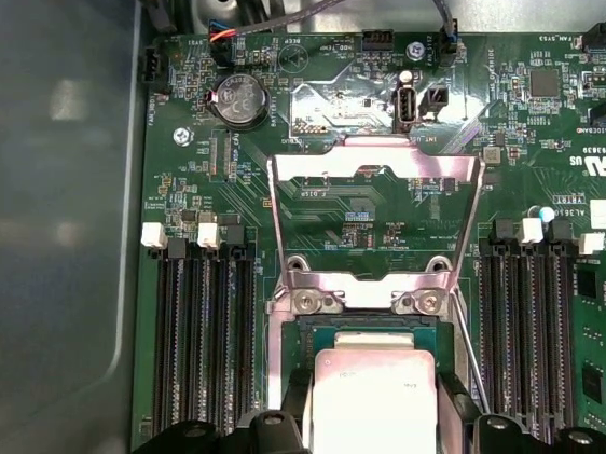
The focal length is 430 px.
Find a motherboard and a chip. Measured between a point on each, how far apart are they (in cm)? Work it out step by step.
Motherboard: pixel (572, 271), depth ≈ 15.8 cm
Chip: pixel (542, 79), depth ≈ 17.3 cm
Offset across the image ≈ 7.6 cm
Depth offset = 17.3 - 15.8 = 1.5 cm
Distance = sqrt(offset across the image^2 + depth offset^2) = sqrt(7.6^2 + 1.5^2) = 7.7 cm
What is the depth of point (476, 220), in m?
0.168
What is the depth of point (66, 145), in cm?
13.1
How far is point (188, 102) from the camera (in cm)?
17.5
